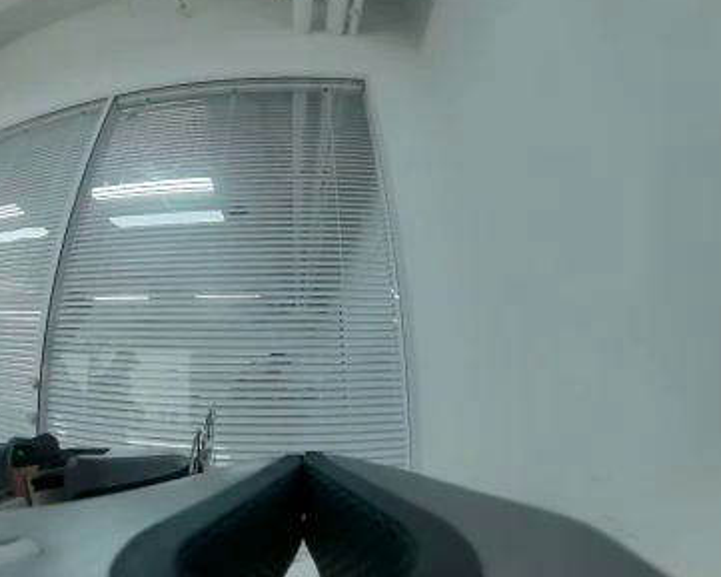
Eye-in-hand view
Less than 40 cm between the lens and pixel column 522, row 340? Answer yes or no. no
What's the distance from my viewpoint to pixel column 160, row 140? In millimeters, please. 890 mm
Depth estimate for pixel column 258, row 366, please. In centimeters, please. 69.0 cm
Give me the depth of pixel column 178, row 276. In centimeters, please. 73.4 cm
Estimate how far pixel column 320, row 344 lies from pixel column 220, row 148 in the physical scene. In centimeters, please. 73.9 cm
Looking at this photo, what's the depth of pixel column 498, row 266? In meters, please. 0.733 m
